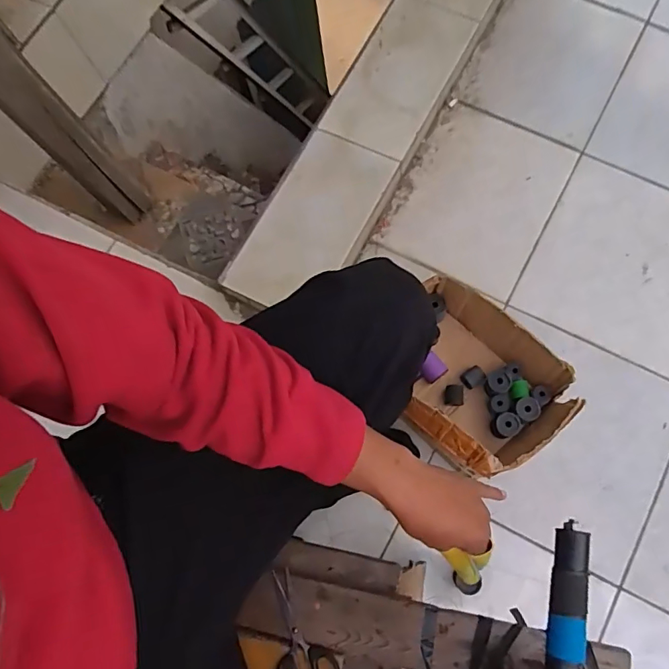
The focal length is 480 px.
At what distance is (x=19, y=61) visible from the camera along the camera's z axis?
1008mm

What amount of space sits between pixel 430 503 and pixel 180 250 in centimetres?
103.5

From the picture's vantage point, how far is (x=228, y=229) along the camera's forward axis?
1.303 metres

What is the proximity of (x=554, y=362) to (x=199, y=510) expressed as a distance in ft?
2.086

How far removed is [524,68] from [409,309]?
0.951 meters

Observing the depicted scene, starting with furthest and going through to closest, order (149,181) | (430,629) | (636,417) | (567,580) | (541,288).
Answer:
(149,181) > (541,288) > (636,417) > (430,629) > (567,580)

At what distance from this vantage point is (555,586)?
0.391 meters

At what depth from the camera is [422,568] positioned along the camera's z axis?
0.791 meters

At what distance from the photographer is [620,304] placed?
943mm

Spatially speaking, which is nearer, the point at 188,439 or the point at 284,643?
the point at 188,439

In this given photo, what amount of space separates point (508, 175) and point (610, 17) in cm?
50.9

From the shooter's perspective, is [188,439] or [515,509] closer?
[188,439]

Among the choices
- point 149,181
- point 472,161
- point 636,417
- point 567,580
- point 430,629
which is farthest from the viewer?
point 149,181

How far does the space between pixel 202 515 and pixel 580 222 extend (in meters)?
0.943

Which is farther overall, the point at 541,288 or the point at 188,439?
the point at 541,288

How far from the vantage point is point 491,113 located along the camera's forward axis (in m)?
1.141

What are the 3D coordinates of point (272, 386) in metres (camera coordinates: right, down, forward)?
(-0.050, 0.046, 0.413)

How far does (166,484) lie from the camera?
1.655 feet

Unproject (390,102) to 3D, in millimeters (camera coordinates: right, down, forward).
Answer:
(129, -497, 1109)

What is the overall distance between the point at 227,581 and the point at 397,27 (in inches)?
47.31

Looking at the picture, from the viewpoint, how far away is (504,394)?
2.812 feet

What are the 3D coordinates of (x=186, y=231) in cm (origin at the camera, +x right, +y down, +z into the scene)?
(-36.4, -24.9, 131.3)

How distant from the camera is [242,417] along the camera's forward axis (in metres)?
0.409
